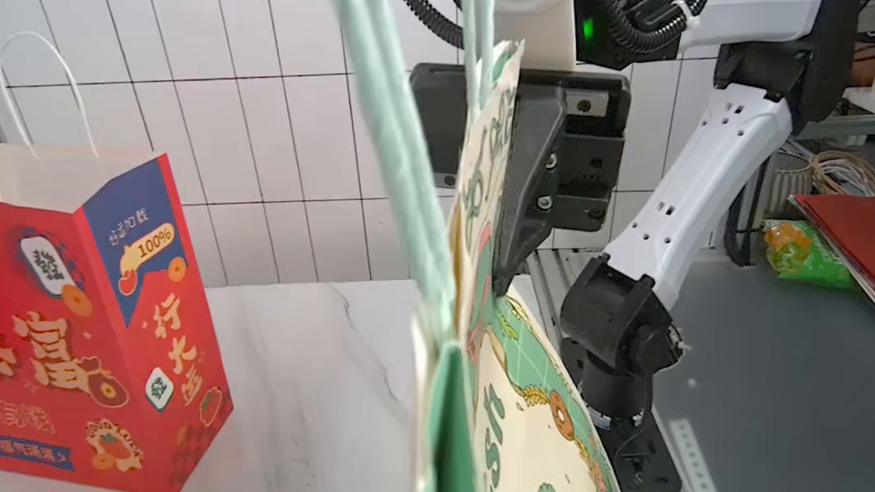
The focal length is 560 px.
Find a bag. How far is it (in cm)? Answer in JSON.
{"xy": [45, 239], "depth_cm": 38.7}
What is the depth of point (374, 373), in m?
0.62
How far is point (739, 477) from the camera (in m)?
0.49
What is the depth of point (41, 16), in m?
0.66
